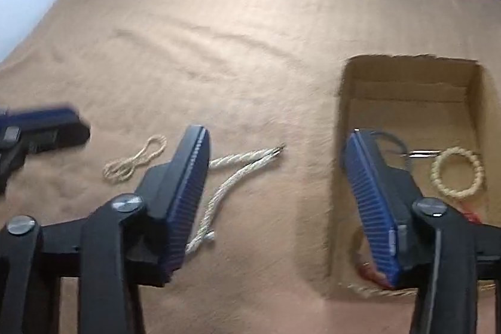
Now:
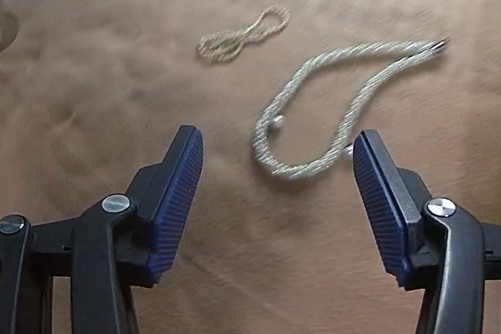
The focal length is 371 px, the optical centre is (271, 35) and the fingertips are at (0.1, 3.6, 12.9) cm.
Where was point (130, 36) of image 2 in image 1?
[56, 165]
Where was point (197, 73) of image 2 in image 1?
[105, 190]
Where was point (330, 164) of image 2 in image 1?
[196, 246]
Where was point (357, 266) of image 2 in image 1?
[223, 312]
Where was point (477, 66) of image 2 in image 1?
[310, 161]
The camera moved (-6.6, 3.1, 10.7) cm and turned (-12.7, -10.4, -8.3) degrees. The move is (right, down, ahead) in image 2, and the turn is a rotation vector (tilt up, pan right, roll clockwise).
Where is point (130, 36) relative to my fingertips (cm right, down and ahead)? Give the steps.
In image 1: (56, 165)
Lens distortion: too large to triangulate
Depth by eye ≈ 30.8 cm
Right of the camera ≈ -12.4 cm
Down from the camera ≈ 0.1 cm
From the fingertips = (right, down, depth) − fingertips = (-12.4, 0.1, 30.8) − (0.1, 3.6, 12.9) = (-12.5, -3.5, 17.9) cm
Is that point where the fingertips would close? no
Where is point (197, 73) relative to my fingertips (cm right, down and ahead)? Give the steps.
In image 1: (105, 190)
Lens distortion: too large to triangulate
Depth by eye ≈ 27.5 cm
Right of the camera = (x − centre x) × depth / focal length = (197 − 271) × 27.5 / 371 = -5.5 cm
Down from the camera = (y − centre y) × depth / focal length = (73 − 35) × 27.5 / 371 = 2.8 cm
From the fingertips = (right, down, depth) − fingertips = (-5.5, 2.8, 27.5) − (0.1, 3.6, 12.9) = (-5.6, -0.8, 14.6) cm
Is that point where the fingertips would close? no
